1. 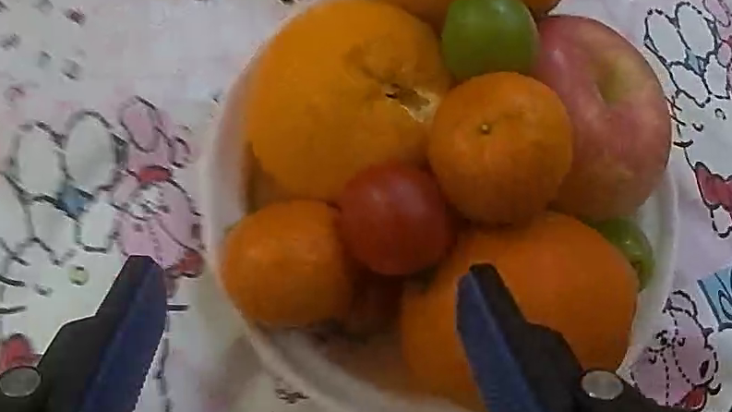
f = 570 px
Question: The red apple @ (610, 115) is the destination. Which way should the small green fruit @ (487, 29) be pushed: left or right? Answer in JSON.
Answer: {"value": "right"}

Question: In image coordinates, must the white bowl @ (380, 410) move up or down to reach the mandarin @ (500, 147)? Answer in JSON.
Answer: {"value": "up"}

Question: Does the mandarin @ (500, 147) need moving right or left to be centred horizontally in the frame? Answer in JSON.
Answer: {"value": "left"}

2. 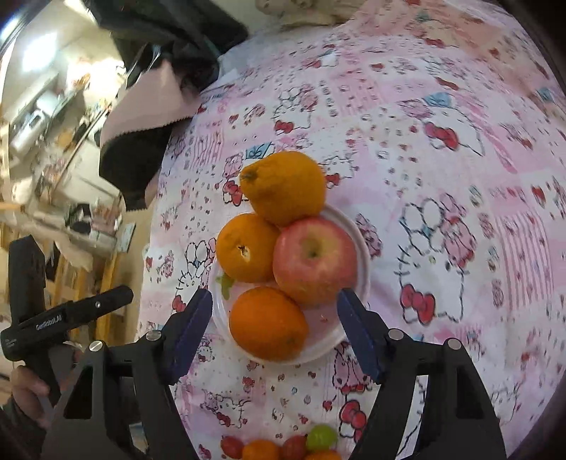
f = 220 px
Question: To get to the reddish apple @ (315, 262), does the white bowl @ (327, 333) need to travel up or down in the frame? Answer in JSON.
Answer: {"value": "up"}

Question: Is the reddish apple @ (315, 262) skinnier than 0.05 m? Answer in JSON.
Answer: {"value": false}

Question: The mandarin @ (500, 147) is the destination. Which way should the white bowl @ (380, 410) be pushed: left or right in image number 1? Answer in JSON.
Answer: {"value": "right"}

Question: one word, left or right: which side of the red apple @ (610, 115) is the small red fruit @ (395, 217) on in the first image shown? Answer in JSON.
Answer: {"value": "left"}

